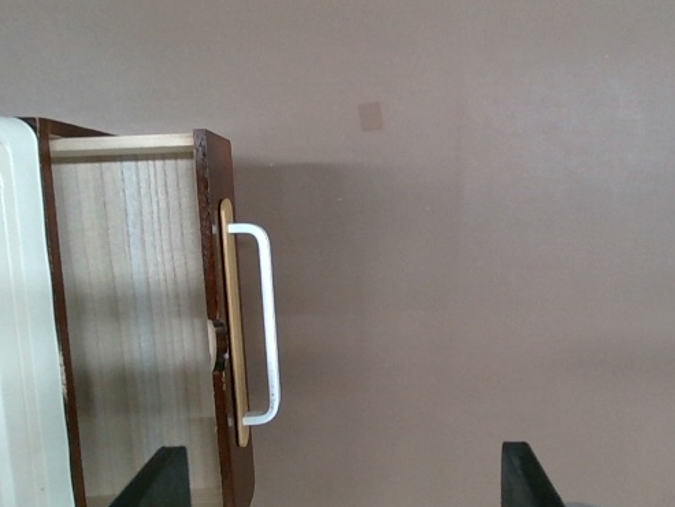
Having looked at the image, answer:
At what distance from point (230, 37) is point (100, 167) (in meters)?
0.216

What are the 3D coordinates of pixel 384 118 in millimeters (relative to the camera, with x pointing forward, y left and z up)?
(554, -50, 141)

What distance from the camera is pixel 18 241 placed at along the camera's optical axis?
0.364 meters

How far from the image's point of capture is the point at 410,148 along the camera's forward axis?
555 mm

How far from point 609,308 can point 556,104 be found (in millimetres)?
229

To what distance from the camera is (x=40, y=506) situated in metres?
0.373

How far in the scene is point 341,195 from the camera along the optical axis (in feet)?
1.862

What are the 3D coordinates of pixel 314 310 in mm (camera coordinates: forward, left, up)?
(586, 24, -62)

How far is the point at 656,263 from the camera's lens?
549mm

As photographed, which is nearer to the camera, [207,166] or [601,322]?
[207,166]

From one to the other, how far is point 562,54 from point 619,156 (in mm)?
124

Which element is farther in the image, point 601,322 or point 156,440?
point 601,322

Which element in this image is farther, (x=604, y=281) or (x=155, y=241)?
(x=604, y=281)

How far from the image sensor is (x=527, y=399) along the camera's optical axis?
1.900 feet

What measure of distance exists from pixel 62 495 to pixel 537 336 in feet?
1.508

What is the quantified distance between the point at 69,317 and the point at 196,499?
0.608ft

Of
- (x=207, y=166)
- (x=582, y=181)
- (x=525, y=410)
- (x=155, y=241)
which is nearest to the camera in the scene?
(x=207, y=166)

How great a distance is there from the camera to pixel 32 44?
575 mm

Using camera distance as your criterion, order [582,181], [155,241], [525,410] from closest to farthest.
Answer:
[155,241]
[582,181]
[525,410]

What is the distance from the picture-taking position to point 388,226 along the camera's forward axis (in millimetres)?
567

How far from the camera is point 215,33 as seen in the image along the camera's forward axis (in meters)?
0.558

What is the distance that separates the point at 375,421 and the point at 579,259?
0.944 feet

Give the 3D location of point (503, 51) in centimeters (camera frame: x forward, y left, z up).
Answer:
(53.6, -17.1, 20.9)
